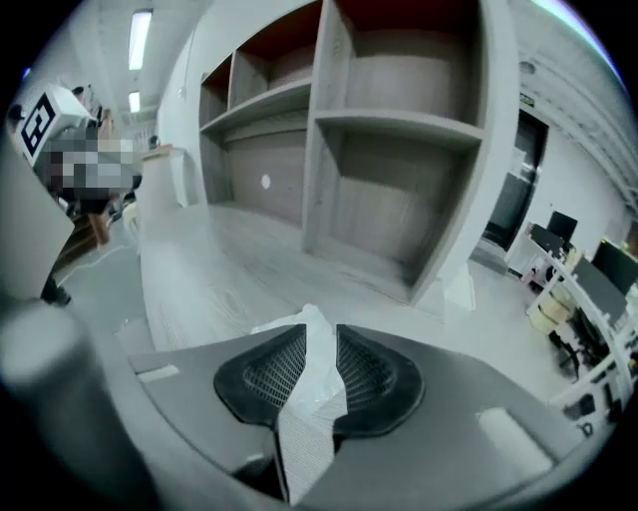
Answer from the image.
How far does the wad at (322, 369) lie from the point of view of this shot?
The depth is 14.9 centimetres.
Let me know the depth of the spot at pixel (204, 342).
Somewhere near 15.0 centimetres.
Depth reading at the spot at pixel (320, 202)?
I'd say 31.3 centimetres.
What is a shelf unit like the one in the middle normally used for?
It is used for storing or displaying things.
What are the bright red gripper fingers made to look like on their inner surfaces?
The fingers are black, not red, with a ridged texture.
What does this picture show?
A wide-angle view from a gripper holding a crumpled white tissue-like item in front of a wooden shelf unit in an indoor workspace.
